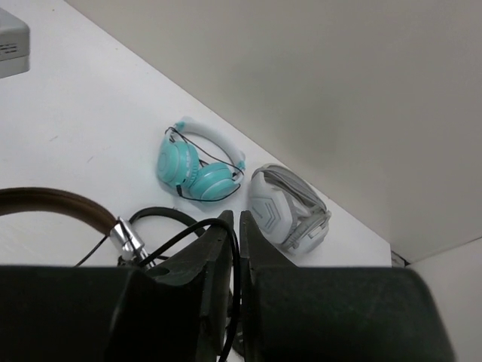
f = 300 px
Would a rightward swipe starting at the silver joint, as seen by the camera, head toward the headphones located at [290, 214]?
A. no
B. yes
B
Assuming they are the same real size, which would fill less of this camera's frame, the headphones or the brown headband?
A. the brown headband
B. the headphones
B
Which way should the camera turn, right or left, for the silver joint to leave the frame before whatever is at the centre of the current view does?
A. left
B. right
B
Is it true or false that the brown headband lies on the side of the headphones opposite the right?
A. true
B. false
A
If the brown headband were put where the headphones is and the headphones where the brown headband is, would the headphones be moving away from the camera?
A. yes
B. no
B
